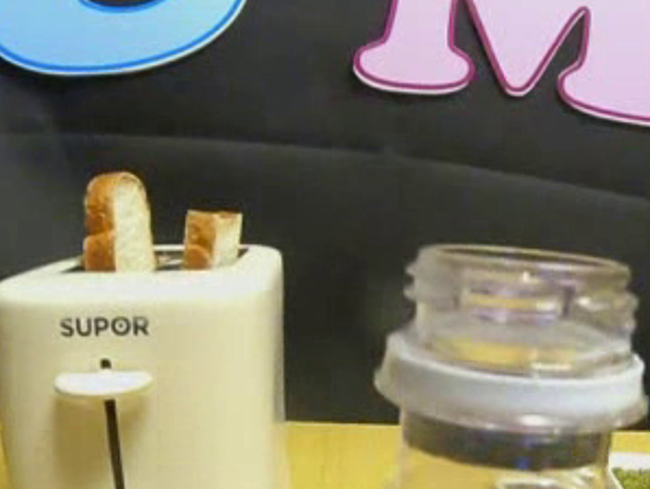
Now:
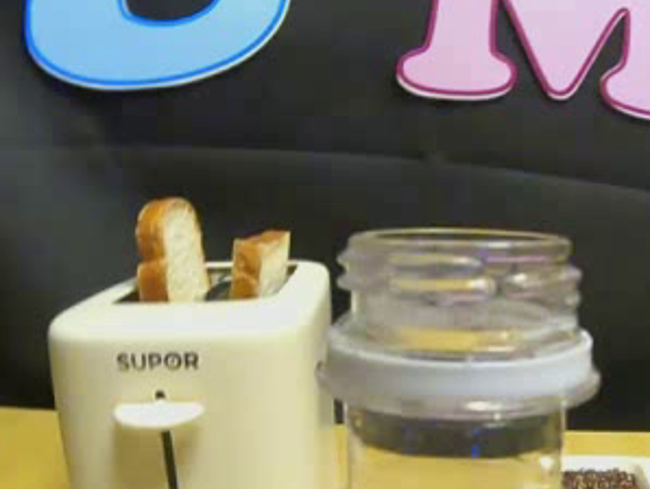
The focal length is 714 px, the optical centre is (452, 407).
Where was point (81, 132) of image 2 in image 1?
[30, 117]
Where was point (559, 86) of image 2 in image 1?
[516, 82]
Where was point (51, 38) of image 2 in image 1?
[6, 22]
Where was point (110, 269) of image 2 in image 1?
[54, 249]
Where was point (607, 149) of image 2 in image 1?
[562, 147]
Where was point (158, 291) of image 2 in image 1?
[105, 264]
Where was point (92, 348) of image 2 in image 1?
[34, 313]
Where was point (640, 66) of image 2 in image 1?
[597, 65]
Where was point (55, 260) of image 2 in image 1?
out of view
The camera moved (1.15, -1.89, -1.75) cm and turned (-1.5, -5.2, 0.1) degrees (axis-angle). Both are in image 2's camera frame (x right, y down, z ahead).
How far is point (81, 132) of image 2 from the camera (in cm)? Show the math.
In image 1: (30, 117)
Lens distortion: too large to triangulate
Depth by eye ≈ 53.6 cm
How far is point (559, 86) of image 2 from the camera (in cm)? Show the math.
In image 1: (516, 82)
Lens distortion: too large to triangulate
Depth by eye ≈ 61.7 cm
